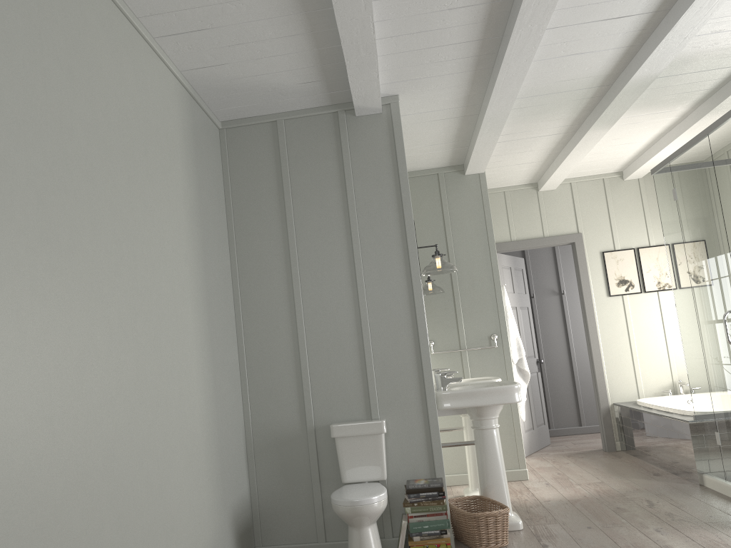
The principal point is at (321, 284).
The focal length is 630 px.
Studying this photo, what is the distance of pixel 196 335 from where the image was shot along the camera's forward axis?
10.5ft

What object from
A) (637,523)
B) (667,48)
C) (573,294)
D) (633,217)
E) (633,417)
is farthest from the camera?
(573,294)

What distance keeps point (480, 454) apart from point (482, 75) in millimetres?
2372

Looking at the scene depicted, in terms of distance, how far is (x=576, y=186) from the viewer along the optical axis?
653cm

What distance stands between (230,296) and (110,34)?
177 centimetres

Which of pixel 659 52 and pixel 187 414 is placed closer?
pixel 187 414

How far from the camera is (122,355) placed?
234 centimetres

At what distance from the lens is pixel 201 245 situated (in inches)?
137

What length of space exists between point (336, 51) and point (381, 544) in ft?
9.20

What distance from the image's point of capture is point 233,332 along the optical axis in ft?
12.8

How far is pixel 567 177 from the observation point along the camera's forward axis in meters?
6.49

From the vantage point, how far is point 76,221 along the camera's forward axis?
6.93 feet

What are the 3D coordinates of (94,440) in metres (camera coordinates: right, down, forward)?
(-0.74, 0.51, 2.06)

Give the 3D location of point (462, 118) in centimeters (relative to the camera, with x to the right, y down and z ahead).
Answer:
(102, -119, 452)

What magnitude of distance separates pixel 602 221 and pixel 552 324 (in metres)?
1.66

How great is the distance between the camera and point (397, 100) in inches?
157

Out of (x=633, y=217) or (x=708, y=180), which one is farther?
(x=633, y=217)

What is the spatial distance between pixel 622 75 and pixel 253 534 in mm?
3679

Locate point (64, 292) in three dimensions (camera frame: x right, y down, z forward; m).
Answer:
(-0.81, 0.03, 1.98)

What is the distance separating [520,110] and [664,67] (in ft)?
3.15

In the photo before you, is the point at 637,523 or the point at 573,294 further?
the point at 573,294

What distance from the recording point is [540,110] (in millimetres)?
4536

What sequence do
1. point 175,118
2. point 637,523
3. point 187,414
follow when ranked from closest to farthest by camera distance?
point 187,414
point 175,118
point 637,523
